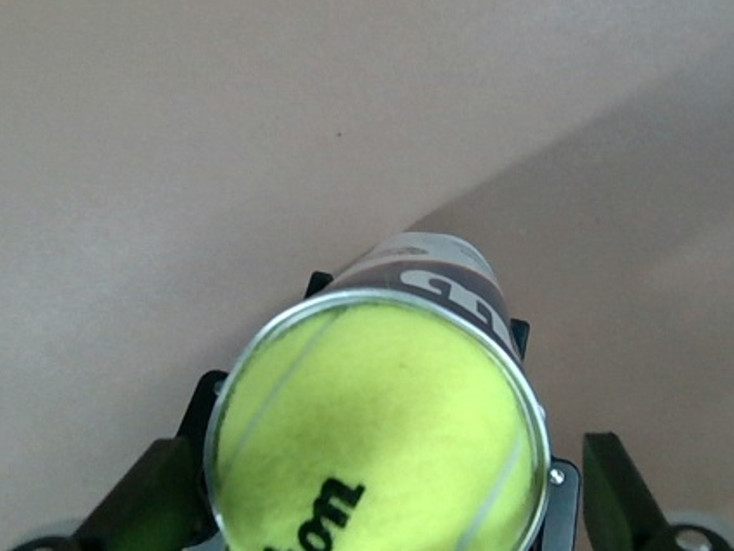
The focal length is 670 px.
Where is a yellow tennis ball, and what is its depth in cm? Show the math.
Location: (378, 468)
Endpoints: (213, 460), (540, 460)
Size in the image = 540 − 213 = 327 px
Actual size ≈ 7.1 cm
Distance from the camera = focal length × actual size / size in the image = 670 × 7.1 / 327 = 14.5 cm
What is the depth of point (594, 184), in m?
0.344
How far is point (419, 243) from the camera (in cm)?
28.6
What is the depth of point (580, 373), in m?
0.357
